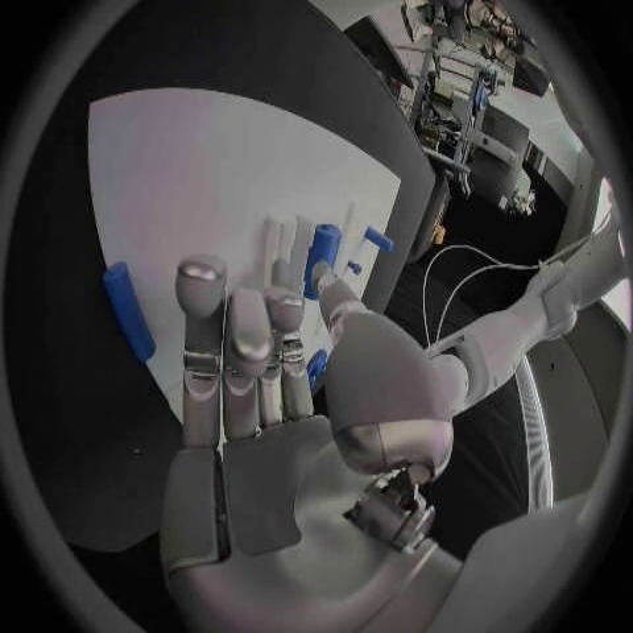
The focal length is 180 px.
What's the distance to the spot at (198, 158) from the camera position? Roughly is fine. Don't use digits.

Seven centimetres

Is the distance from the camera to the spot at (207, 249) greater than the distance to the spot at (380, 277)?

Nope

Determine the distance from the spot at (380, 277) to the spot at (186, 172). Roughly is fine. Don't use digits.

Forty-seven centimetres

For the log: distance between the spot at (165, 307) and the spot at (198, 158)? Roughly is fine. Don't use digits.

Eight centimetres

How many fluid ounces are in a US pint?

16 fluid ounces

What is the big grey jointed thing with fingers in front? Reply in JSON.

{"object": "robot hand"}

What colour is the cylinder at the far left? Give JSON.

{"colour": "blue"}

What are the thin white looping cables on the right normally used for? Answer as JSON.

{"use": "carrying power or signals"}

